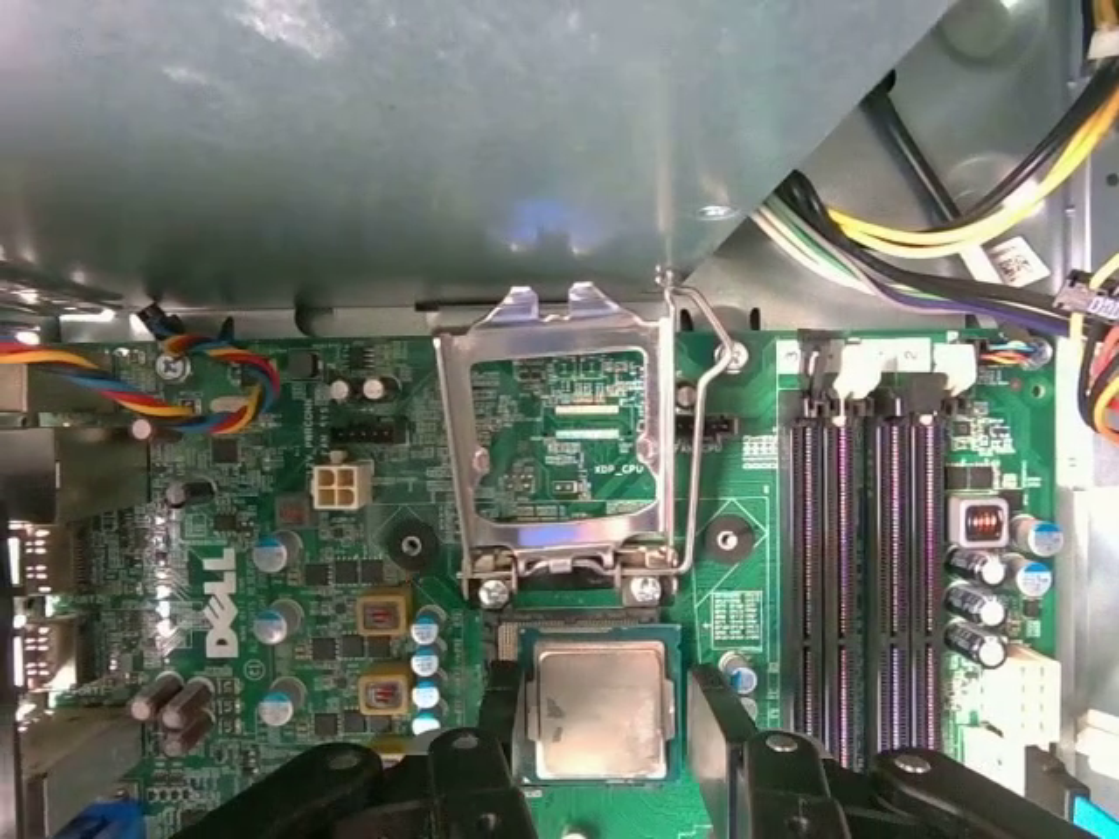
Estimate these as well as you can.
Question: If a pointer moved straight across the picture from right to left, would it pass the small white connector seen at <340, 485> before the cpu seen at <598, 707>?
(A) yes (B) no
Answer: B

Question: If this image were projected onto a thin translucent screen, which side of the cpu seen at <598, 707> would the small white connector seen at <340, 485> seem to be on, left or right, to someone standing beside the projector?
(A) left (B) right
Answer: A

